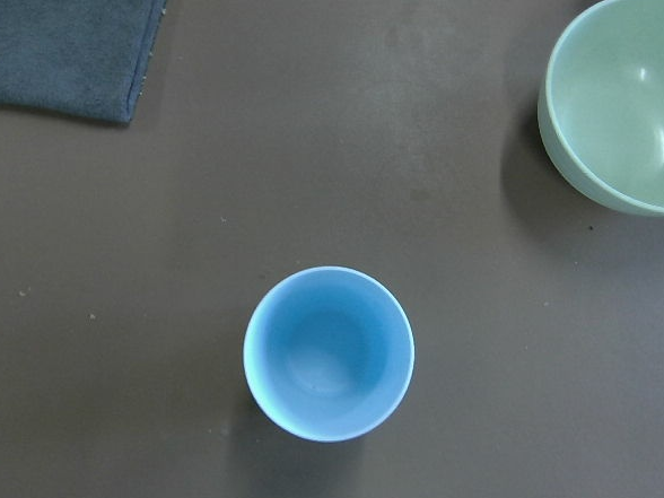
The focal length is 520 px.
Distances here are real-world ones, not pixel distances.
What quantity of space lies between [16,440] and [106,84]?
22.4cm

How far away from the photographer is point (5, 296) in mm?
320

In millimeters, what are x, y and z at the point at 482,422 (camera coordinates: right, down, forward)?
(89, 103, 311)

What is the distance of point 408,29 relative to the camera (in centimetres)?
36.0

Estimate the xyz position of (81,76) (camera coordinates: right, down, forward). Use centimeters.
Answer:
(-16.2, -11.2, 33.7)

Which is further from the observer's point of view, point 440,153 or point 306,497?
point 440,153

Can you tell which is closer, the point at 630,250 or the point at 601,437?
the point at 601,437

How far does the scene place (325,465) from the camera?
305 mm

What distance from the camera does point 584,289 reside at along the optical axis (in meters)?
0.33

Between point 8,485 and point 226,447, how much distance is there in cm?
12.6

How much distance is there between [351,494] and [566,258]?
195 mm

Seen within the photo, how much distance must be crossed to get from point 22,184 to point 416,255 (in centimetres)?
25.6

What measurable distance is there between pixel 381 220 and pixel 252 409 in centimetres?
14.0

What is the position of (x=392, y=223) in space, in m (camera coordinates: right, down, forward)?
(0.039, -0.017, 0.333)

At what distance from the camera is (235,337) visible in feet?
1.04

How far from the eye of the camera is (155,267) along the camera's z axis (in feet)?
1.07

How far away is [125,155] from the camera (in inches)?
13.33

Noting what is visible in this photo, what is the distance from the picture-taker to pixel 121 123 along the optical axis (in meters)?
0.34

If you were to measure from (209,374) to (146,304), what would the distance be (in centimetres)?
5.8

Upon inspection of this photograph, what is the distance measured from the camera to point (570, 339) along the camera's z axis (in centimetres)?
32.1
